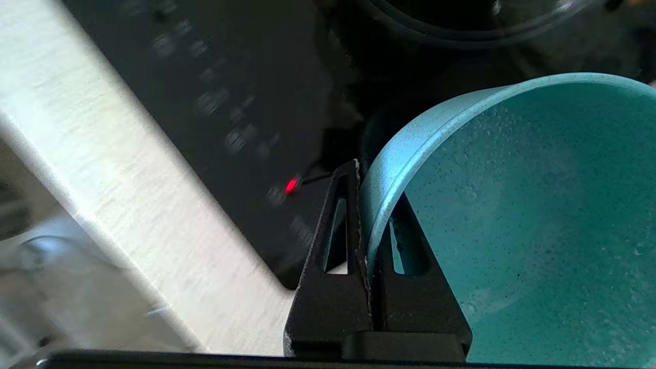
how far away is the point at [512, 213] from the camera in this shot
176 millimeters
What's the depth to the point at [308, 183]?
274 millimeters
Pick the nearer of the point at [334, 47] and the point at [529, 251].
The point at [529, 251]
